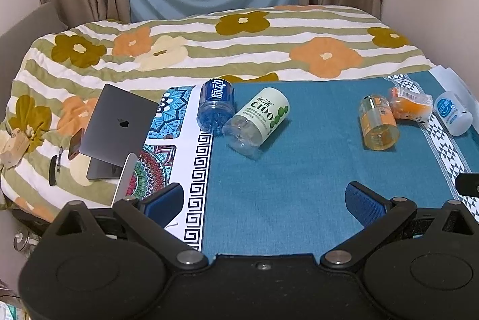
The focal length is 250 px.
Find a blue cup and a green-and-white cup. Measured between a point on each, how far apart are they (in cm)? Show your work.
Blue cup: at (215, 106), depth ≈ 39.9 cm
Green-and-white cup: at (257, 120), depth ≈ 37.6 cm
Difference in the image plane ≈ 7.2 cm
Depth difference = 39.9 − 37.6 = 2.3 cm
Distance = √(difference in the image plane² + depth difference²) = √(7.2² + 2.3²) = 7.6 cm
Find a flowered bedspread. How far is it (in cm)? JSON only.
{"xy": [235, 41], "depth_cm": 103.7}
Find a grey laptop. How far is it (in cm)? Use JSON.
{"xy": [116, 129], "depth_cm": 63.0}
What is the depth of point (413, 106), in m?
0.396
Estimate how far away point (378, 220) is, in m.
0.077
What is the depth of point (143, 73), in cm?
93.2
